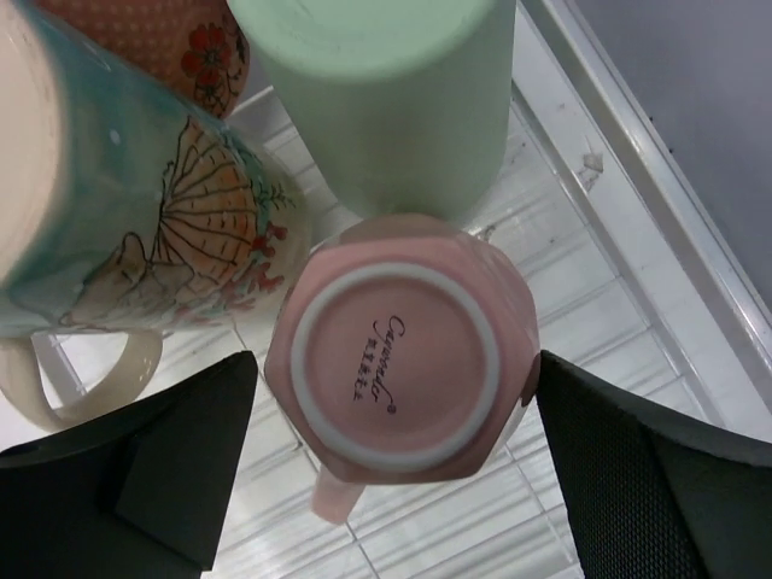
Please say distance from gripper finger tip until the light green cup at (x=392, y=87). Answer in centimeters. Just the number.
8.0
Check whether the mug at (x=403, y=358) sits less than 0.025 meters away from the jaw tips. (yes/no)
no
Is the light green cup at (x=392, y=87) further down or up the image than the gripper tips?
up
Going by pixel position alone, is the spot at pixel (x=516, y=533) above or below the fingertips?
below
